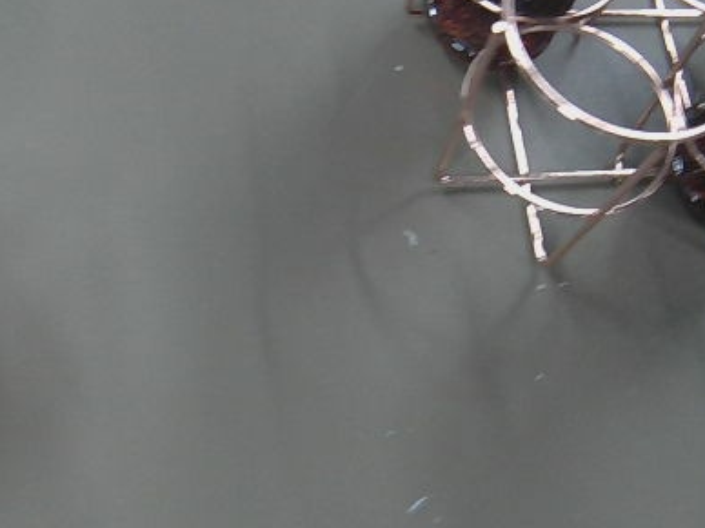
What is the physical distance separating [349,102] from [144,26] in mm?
99

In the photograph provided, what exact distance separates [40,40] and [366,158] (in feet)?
0.501

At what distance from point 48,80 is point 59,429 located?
0.502ft

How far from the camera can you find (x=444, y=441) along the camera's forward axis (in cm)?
33.5

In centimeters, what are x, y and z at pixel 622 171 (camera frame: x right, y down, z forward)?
(12.2, -4.2, 38.6)

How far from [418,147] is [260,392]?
0.430 ft

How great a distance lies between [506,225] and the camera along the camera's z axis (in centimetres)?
37.2

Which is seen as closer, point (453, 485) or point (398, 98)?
point (453, 485)

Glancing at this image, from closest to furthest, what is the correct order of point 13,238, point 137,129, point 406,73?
point 13,238
point 137,129
point 406,73

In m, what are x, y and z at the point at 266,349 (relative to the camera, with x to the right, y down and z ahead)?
(-0.035, 0.034, 0.339)

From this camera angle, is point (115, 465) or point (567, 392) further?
point (567, 392)

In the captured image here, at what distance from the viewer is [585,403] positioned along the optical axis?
1.139 ft

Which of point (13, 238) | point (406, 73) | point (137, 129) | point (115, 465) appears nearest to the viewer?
point (115, 465)

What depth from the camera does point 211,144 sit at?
0.369 meters

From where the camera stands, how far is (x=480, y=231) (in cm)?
36.9

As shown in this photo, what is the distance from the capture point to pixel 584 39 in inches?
16.19

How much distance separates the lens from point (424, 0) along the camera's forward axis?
39.3cm

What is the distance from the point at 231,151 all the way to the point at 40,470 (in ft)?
0.500

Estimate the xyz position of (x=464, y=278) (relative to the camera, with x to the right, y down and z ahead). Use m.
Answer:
(0.048, 0.006, 0.360)

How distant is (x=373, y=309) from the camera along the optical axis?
351 millimetres

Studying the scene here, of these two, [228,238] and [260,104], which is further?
[260,104]

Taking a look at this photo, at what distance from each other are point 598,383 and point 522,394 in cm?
3.4

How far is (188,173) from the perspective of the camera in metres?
0.363
